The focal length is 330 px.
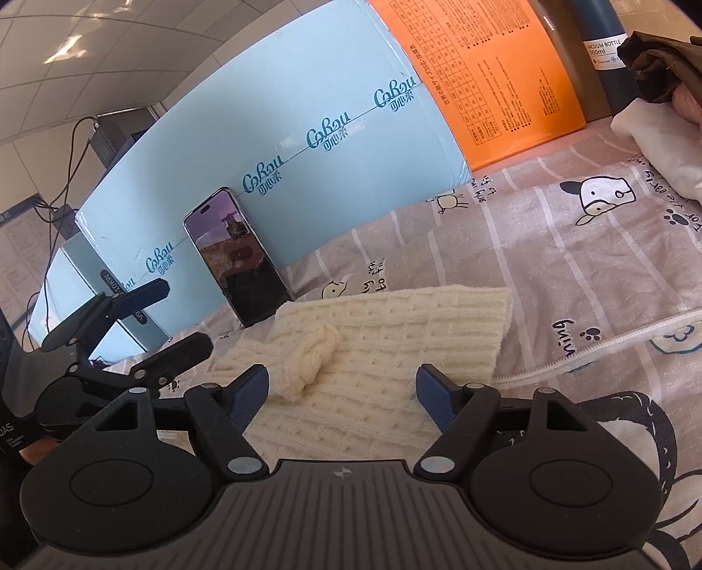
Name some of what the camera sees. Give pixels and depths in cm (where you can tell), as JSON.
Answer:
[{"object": "cartoon-print bed sheet", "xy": [548, 246], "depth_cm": 19.0}, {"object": "cream cable-knit sweater", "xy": [373, 347]}, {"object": "phone", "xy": [237, 254], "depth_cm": 35.1}, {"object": "orange box", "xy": [496, 75], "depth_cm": 31.1}, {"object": "light blue box", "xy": [272, 132], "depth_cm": 32.1}]

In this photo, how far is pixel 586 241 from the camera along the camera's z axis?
171mm

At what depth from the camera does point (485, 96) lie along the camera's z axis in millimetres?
333

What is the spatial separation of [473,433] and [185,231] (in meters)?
0.39

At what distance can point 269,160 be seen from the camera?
33.5 cm

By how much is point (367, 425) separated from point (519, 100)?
417mm

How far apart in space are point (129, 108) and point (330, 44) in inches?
164.41

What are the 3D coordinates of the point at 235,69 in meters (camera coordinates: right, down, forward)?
(-0.115, -0.245, 0.284)

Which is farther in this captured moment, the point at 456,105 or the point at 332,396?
the point at 456,105

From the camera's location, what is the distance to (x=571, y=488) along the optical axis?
42 mm

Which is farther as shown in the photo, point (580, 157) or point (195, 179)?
point (195, 179)

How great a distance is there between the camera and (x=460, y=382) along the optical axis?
0.474 ft

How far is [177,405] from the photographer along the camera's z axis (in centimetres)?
8.1

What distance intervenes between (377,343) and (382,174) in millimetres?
225

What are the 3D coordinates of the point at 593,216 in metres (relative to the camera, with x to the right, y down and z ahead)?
(0.180, -0.055, 0.177)

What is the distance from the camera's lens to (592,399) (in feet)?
0.34

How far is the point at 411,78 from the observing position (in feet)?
0.99

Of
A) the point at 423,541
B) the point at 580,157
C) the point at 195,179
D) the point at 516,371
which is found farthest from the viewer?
the point at 195,179
